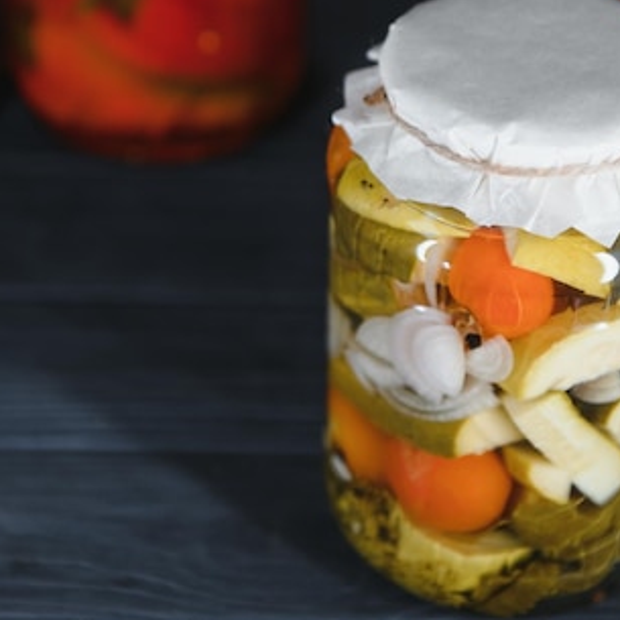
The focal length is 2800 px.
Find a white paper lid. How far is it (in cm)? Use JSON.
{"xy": [529, 110], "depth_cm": 68.6}
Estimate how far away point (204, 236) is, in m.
0.908
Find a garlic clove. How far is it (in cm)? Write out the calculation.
Location: (429, 358)
Edge pixels: (403, 324), (456, 393)
Apparent size = sqrt((456 - 403)^2 + (393 - 324)^2) = 87 px
Physical size: about 2.2 cm
Distance from the camera = focal length * physical size / apparent size = 2800 * 2.2 / 87 = 70.8 cm
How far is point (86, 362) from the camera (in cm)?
85.1
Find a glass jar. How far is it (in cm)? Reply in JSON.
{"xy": [521, 293], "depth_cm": 69.4}
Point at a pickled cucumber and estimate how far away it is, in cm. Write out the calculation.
Location: (425, 427)
Edge pixels: (330, 381), (519, 440)
Apparent size = sqrt((519 - 330)^2 + (440 - 381)^2) = 198 px
Physical size: about 5.1 cm
Distance from the camera = focal length * physical size / apparent size = 2800 * 5.1 / 198 = 72.1 cm
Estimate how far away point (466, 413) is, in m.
0.712
